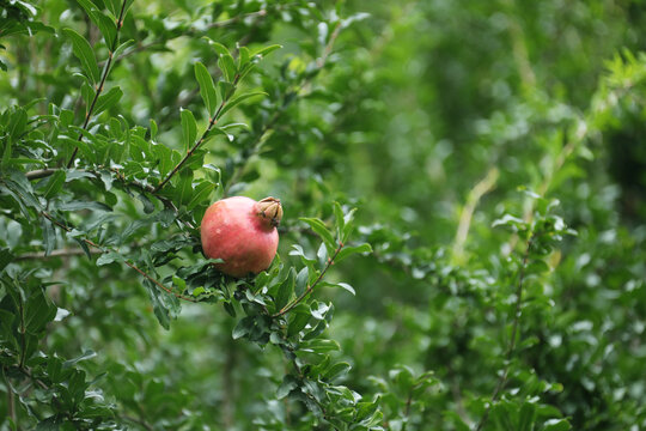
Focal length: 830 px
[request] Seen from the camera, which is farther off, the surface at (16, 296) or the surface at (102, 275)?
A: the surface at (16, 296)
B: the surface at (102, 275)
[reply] B: the surface at (102, 275)
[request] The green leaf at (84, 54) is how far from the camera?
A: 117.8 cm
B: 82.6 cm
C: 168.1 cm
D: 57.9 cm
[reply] B: 82.6 cm
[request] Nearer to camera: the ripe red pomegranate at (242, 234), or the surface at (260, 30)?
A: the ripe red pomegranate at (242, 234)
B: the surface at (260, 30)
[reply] A: the ripe red pomegranate at (242, 234)
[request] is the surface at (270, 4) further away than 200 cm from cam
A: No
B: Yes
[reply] A: No
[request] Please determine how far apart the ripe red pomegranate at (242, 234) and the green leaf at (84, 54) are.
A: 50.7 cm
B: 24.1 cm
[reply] B: 24.1 cm
